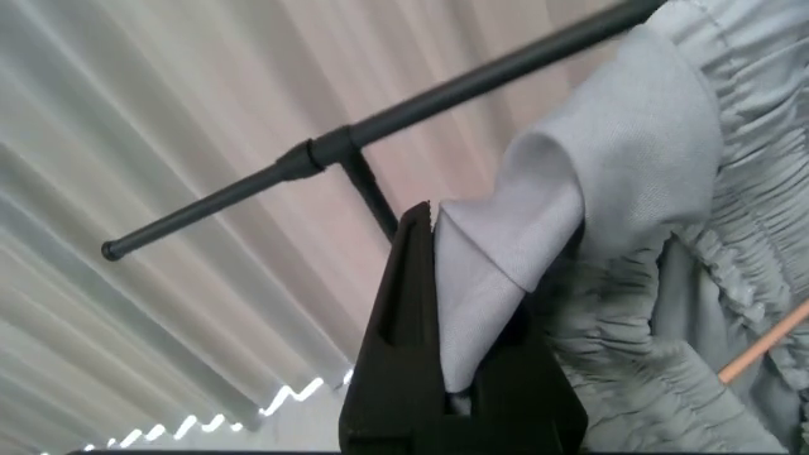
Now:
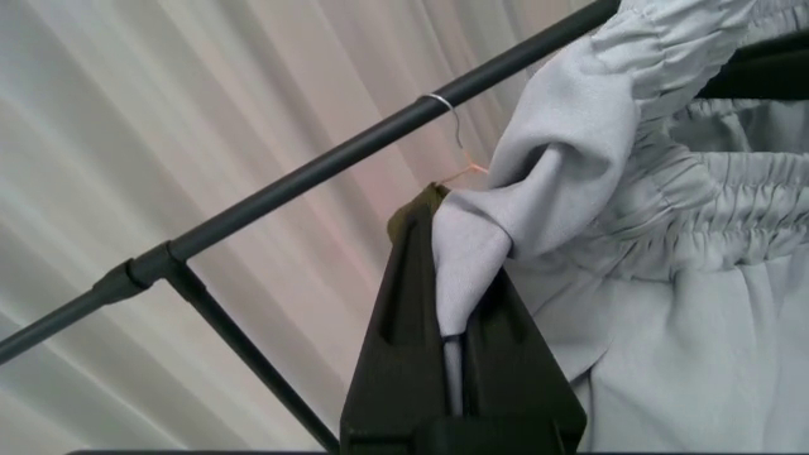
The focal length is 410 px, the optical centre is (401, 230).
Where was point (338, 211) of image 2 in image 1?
[475, 114]
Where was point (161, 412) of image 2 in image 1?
[286, 279]
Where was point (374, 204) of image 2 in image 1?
[515, 111]
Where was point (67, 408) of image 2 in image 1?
[216, 261]
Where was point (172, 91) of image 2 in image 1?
out of view
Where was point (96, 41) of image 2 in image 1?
out of view
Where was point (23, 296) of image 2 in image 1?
[186, 160]
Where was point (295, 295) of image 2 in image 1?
[416, 194]
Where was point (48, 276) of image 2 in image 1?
[205, 145]
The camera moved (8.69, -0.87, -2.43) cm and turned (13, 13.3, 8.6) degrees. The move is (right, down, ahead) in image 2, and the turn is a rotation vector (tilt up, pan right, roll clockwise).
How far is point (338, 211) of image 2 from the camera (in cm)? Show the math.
Match in image 1: (475, 114)
Lens distortion: small
Without the rotation = (475, 114) rotated by (-13, -13.3, -8.6) degrees = (368, 208)
Parallax in x = 368 - 338 = 30 px
Pixels from centre = 368 - 401 = -33 px
Depth = (focal length * move right - pixels from centre * move ahead) / parallax = (410 * 8.69 - (-33) * (-2.43)) / 30 = (3562.9 - 80.19) / 30 = 3482.71 / 30 = 116.1 cm
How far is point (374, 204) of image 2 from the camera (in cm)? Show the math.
Match in image 1: (515, 111)
Lens distortion: small
Without the rotation = (515, 111) rotated by (-13, -13.3, -8.6) degrees = (404, 202)
Parallax in x = 404 - 374 = 30 px
Pixels from centre = 404 - 401 = 3 px
Depth = (focal length * move right - pixels from centre * move ahead) / parallax = (410 * 8.69 - 3 * (-2.43)) / 30 = (3562.9 - (-7.29)) / 30 = 3570.19 / 30 = 119.0 cm
